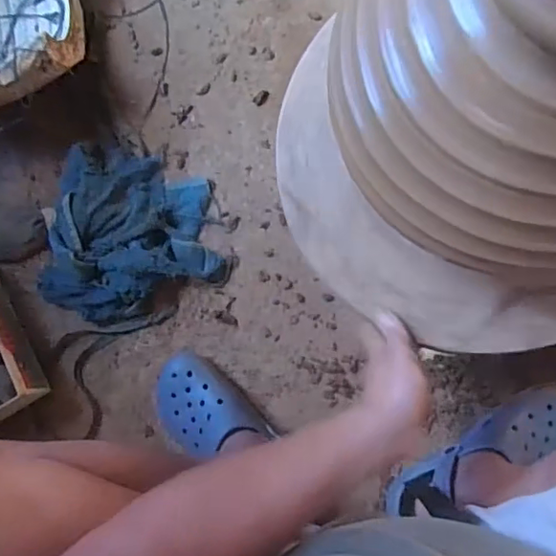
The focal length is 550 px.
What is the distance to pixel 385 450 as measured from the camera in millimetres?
454

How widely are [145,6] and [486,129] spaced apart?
76.7 cm

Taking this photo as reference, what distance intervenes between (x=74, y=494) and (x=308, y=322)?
0.461 metres

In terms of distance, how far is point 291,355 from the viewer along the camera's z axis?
81.7 centimetres

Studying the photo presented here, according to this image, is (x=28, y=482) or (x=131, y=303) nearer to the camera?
(x=28, y=482)

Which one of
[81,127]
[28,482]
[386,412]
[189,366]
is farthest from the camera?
[81,127]

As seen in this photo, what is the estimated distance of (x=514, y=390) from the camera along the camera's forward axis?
0.770 metres

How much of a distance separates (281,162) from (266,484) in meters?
0.323

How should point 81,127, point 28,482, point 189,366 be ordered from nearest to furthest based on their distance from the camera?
1. point 28,482
2. point 189,366
3. point 81,127

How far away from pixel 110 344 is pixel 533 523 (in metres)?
0.609

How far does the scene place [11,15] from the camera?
2.966 ft

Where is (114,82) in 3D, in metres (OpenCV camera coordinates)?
(-0.268, -0.312, 0.894)

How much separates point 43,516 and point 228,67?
2.315 ft

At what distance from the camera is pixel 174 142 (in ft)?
2.886

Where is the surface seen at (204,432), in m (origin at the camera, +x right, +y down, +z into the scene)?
(-0.104, 0.212, 0.743)

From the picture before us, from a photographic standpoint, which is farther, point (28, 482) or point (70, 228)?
point (70, 228)

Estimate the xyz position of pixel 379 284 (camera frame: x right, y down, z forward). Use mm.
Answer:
(98, 8, 553)

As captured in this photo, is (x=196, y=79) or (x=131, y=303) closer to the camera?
(x=131, y=303)

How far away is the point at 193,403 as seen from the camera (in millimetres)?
756

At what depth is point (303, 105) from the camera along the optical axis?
0.563 metres

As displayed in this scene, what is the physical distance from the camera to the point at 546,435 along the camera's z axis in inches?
27.88

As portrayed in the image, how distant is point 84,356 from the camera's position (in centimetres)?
83.1

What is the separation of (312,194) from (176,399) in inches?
14.56
